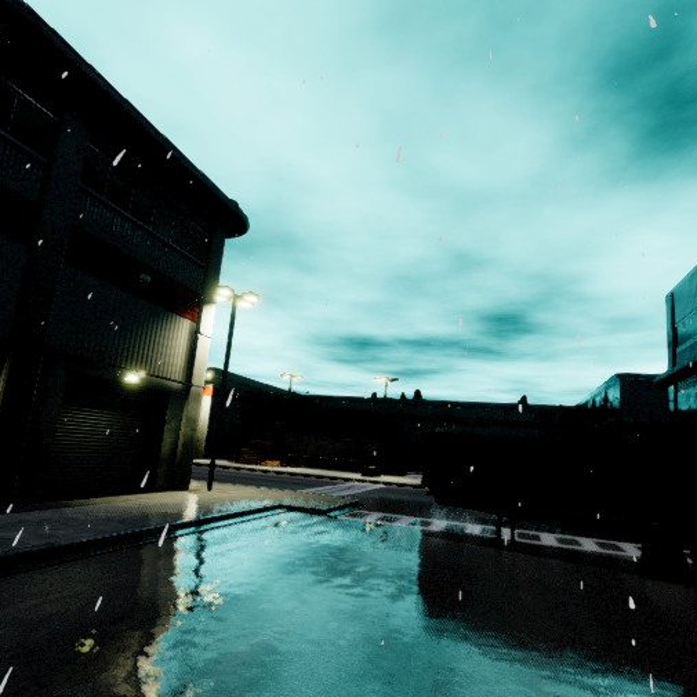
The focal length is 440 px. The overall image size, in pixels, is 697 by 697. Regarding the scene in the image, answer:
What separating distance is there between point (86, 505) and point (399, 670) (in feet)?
43.0

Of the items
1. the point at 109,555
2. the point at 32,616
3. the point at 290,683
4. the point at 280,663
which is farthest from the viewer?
the point at 109,555

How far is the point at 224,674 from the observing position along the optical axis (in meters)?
5.12

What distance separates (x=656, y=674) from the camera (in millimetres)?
5654

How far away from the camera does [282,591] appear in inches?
323

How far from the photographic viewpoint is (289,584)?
340 inches

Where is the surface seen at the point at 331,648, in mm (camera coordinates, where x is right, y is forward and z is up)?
(-229, 5950, -4221)

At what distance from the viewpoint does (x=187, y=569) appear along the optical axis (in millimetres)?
9248

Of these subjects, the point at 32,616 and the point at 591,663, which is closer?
the point at 591,663

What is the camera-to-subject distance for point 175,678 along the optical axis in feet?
16.3

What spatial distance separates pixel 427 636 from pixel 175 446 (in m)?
16.7

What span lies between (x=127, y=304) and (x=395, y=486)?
2607 centimetres

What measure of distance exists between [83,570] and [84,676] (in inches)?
176

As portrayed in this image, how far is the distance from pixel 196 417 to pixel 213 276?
23.2 ft

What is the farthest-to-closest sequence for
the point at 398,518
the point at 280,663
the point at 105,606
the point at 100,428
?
the point at 398,518 → the point at 100,428 → the point at 105,606 → the point at 280,663

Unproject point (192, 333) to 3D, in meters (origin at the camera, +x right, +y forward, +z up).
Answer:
(-7.42, 21.73, 0.62)

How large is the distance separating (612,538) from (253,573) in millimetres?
15375

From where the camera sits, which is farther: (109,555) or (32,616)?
(109,555)

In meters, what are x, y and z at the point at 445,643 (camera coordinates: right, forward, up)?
(1.45, 6.28, -4.46)

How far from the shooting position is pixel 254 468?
1652 inches

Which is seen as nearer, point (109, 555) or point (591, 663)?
point (591, 663)

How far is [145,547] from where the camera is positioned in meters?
10.9

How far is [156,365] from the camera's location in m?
19.6
